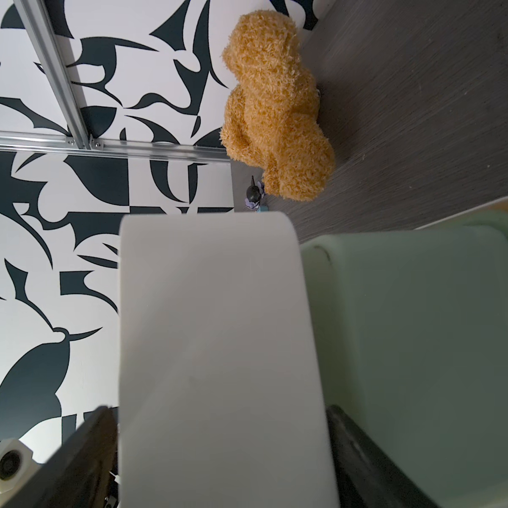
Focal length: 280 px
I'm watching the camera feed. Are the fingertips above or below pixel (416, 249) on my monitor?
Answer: Below.
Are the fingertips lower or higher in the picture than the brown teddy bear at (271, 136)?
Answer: Lower.
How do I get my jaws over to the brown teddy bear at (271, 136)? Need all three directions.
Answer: Right 69 mm, then up 49 mm, then forward 381 mm.
